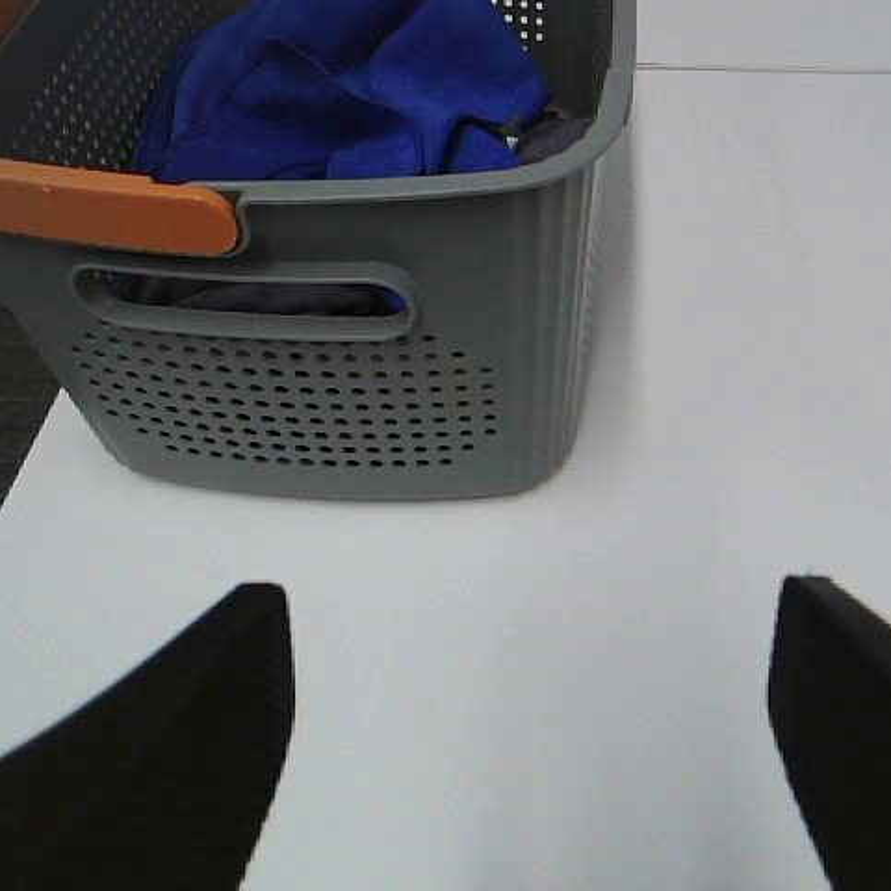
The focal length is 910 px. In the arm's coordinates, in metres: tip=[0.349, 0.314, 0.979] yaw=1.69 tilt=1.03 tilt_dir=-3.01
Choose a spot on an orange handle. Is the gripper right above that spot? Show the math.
Orange handle: pixel (90, 205)
Where the gripper would land: below the image
Offset right in the image ~ -0.134 m
Offset up in the image ~ 0.174 m
Image right, in the arm's axes = (cos(yaw), sin(yaw)) = (cos(1.69), sin(1.69)) = (-0.119, 0.993)
Image up, in the arm's axes = (-sin(yaw), cos(yaw)) = (-0.993, -0.119)
Move = offset right * image right + offset up * image up = -0.134 * (-0.119, 0.993) + 0.174 * (-0.993, -0.119) = (-0.157, -0.154) m
Goal = tip + move = (0.349, 0.314) + (-0.157, -0.154) = (0.192, 0.160) m
Length of the move = sqrt((-0.157)**2 + (-0.154)**2) = 0.220 m
Lined up (within 0.02 m)? 0.220 >= 0.02, so no
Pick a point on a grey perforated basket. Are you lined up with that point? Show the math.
Grey perforated basket: pixel (338, 374)
Where the gripper would land: below the image
Offset right in the image ~ -0.073 m
Offset up in the image ~ 0.177 m
Image right, in the arm's axes = (cos(yaw), sin(yaw)) = (cos(1.69), sin(1.69)) = (-0.119, 0.993)
Image up, in the arm's axes = (-sin(yaw), cos(yaw)) = (-0.993, -0.119)
Move = offset right * image right + offset up * image up = -0.073 * (-0.119, 0.993) + 0.177 * (-0.993, -0.119) = (-0.167, -0.094) m
Goal = tip + move = (0.349, 0.314) + (-0.167, -0.094) = (0.182, 0.220) m
Length of the move = sqrt((-0.167)**2 + (-0.094)**2) = 0.192 m
Lined up (within 0.02 m)? 0.192 >= 0.02, so no
